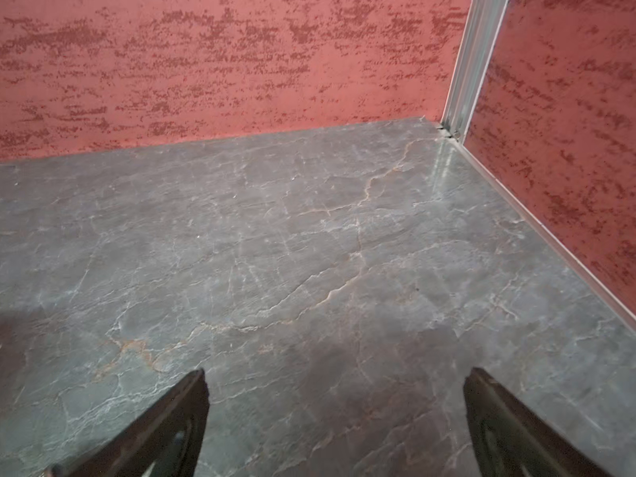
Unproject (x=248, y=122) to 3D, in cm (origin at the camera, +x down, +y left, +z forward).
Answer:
(-17.0, 10.8, 42.5)

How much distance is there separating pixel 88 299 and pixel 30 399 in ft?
0.227

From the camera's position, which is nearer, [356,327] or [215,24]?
[356,327]

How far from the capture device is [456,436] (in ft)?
0.488

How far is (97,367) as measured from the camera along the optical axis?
189mm

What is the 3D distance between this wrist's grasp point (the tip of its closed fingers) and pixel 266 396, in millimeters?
93

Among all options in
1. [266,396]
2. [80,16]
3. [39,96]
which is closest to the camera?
[266,396]

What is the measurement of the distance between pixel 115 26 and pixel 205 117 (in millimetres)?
128

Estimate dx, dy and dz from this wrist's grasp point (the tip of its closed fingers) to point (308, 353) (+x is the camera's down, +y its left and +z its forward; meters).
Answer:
(0.024, 0.012, 0.090)

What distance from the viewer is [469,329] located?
0.619ft

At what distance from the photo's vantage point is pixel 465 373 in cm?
17.0

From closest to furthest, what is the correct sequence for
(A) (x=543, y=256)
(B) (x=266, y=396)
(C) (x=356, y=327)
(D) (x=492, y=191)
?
(B) (x=266, y=396) < (C) (x=356, y=327) < (A) (x=543, y=256) < (D) (x=492, y=191)

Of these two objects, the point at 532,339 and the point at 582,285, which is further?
the point at 582,285

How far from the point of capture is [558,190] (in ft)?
0.965

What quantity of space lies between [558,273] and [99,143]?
0.592 metres

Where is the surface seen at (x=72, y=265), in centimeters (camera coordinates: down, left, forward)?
(2.3, 22.3, 25.6)

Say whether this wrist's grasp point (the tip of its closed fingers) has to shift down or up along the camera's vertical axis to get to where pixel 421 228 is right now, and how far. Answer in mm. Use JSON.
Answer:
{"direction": "up", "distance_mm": 59}

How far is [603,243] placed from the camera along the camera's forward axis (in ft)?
0.841

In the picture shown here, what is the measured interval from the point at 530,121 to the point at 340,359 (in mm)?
350

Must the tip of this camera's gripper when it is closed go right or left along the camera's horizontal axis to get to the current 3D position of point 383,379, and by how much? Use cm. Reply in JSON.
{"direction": "right", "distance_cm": 3.7}

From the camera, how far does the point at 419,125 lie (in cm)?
40.6

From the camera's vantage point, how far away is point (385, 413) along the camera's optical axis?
0.159m

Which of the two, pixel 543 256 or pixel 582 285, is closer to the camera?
pixel 582 285

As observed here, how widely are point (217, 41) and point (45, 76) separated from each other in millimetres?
220

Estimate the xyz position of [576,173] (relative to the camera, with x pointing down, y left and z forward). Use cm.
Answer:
(-6.5, -27.8, 27.2)

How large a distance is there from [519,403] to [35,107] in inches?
22.32

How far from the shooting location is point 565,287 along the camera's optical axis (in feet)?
0.674
